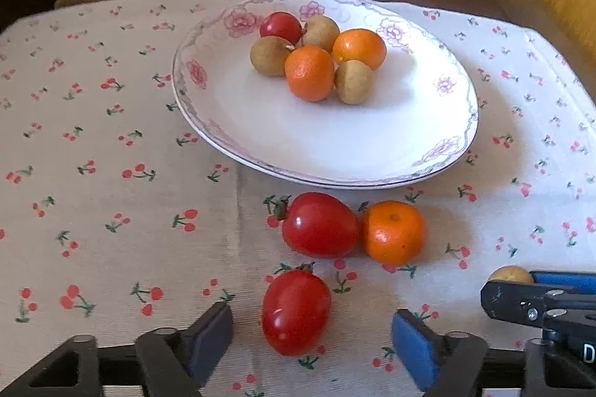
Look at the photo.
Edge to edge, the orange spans 0.031 m.
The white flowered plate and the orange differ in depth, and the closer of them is the orange.
